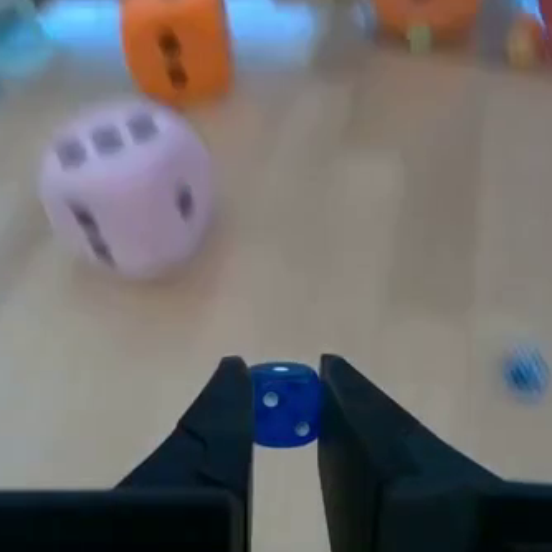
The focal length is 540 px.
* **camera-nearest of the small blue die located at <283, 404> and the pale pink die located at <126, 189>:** The small blue die.
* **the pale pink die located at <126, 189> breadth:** 11.0 centimetres.
